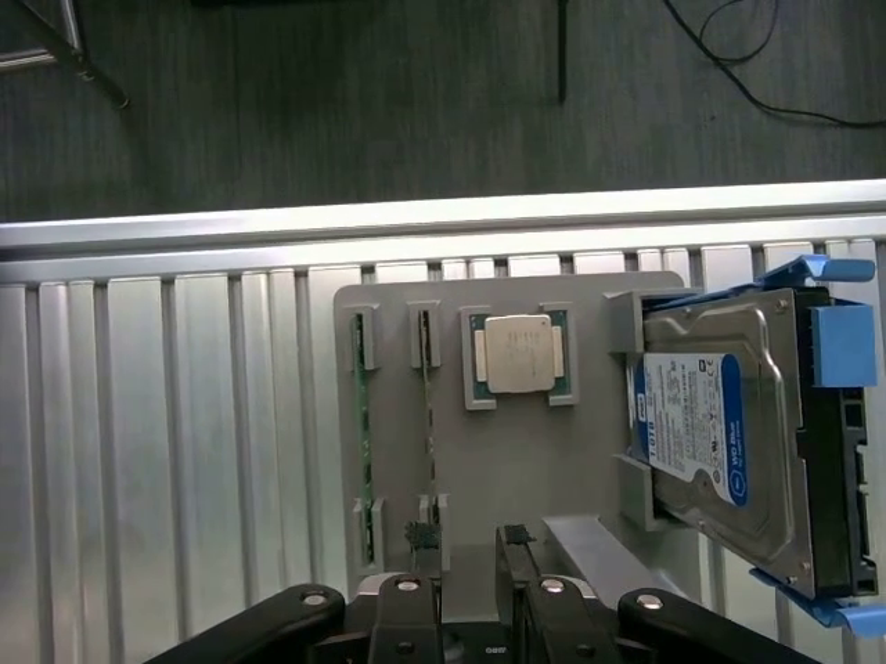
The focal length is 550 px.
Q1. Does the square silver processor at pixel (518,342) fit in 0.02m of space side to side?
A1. nope

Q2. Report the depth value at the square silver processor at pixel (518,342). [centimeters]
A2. approx. 30.6cm

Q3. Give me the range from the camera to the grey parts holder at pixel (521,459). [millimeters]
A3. approx. 317mm

